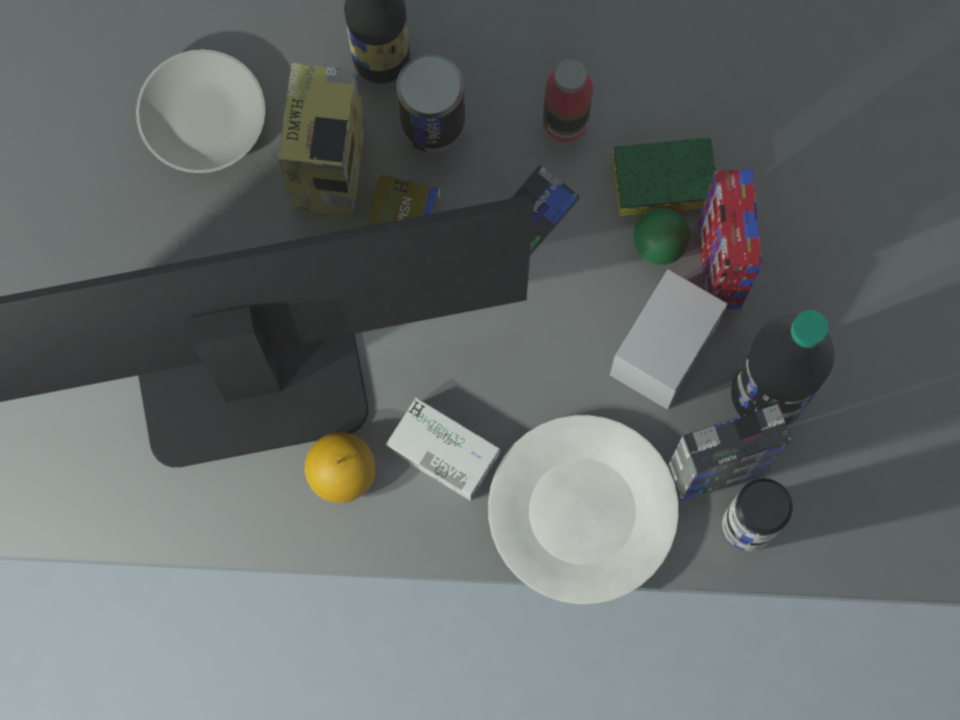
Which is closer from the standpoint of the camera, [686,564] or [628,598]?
[686,564]

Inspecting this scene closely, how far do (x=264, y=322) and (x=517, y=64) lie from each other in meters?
0.45

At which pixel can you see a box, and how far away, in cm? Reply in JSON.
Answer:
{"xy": [443, 449], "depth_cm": 224.0}

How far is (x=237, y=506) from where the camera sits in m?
2.26

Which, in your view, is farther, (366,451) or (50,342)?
(366,451)

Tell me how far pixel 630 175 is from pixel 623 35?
0.16 meters

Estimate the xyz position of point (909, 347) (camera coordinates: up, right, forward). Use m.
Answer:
(0.013, 0.432, 2.294)

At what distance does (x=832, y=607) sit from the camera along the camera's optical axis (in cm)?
310.9

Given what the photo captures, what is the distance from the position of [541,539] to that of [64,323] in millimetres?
552

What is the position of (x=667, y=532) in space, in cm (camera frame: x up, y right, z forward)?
(-16.9, 18.4, 223.7)

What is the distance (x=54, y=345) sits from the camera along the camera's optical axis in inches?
79.65

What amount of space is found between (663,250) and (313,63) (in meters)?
0.42

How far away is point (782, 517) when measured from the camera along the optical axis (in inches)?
83.64

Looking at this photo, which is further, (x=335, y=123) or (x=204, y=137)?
(x=204, y=137)

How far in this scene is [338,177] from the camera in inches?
86.14

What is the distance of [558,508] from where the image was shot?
225.8 centimetres

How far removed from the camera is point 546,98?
7.386 feet

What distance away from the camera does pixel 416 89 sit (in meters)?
2.22
